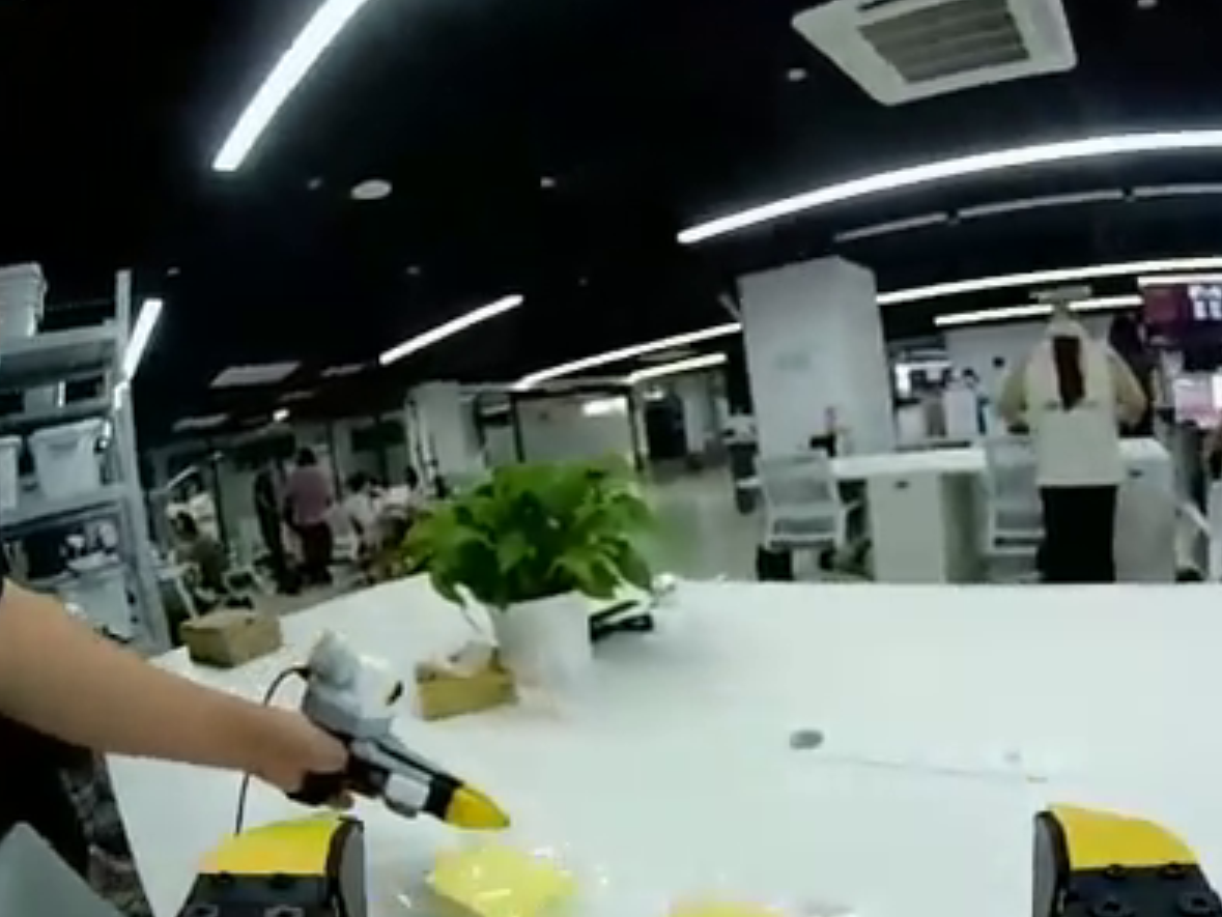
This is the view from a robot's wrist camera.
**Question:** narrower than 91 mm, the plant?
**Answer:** No

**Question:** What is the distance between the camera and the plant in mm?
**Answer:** 876 mm

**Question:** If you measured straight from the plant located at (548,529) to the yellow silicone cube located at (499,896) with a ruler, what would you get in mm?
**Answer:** 555 mm

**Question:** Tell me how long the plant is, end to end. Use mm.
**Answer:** 352 mm

